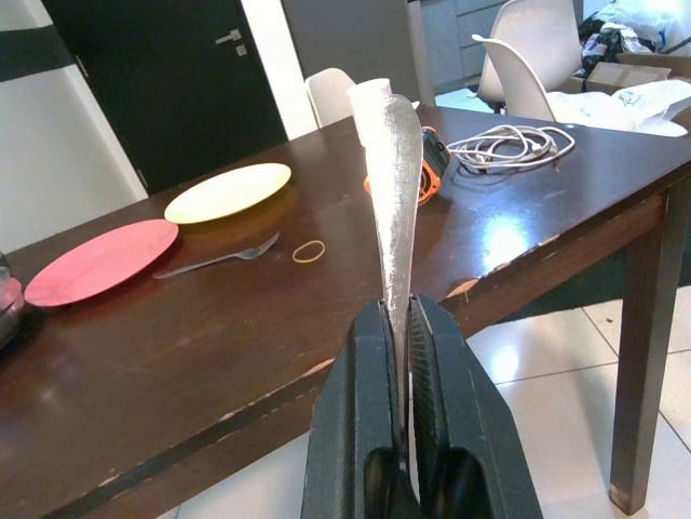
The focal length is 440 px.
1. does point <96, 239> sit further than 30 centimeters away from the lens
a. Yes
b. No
a
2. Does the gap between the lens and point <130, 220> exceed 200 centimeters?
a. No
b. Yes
a
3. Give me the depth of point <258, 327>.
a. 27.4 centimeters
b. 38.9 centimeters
b
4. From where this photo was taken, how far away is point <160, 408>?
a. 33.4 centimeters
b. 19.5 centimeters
a
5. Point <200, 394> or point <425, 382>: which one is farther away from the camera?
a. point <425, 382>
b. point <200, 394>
b
